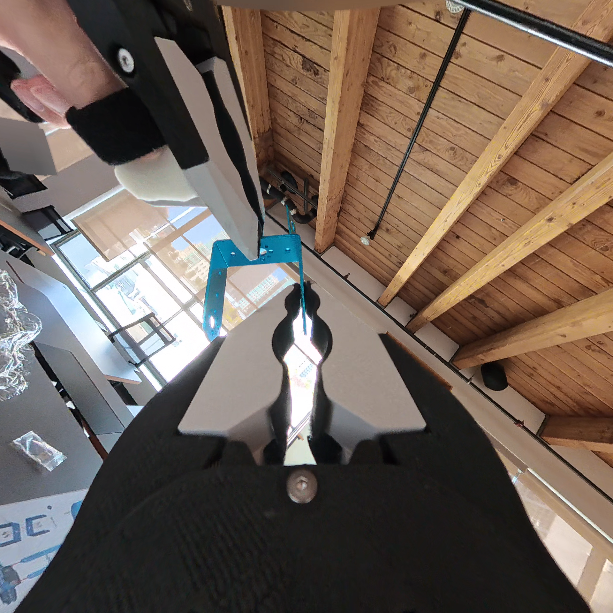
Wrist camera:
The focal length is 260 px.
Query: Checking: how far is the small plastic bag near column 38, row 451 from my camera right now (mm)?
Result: 359 millimetres
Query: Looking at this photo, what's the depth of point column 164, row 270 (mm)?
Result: 4141 millimetres
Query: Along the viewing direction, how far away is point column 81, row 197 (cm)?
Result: 424.5 centimetres
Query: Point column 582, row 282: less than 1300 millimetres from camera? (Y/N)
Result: N
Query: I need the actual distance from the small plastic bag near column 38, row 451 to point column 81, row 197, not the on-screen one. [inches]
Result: 216.6 inches
